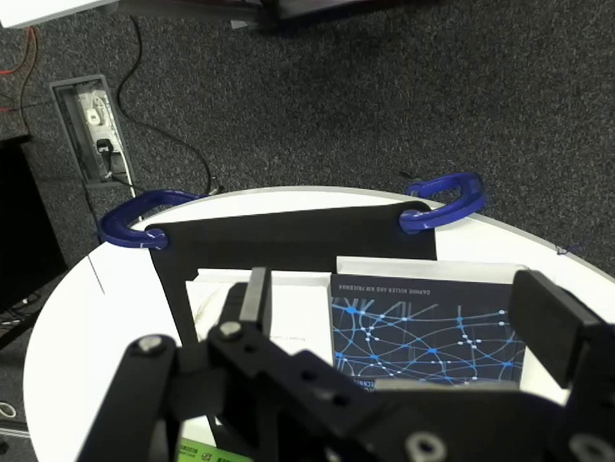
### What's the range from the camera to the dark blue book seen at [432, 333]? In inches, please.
19.3 inches, roughly.

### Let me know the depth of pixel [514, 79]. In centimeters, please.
Approximately 106.1 centimeters.

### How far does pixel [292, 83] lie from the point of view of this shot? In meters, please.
Somewhere near 1.181 meters.

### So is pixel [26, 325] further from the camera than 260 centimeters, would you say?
no

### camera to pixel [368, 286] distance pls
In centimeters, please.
It's 48.4 centimeters away.

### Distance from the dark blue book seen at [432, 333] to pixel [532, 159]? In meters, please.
It's about 0.827 meters.

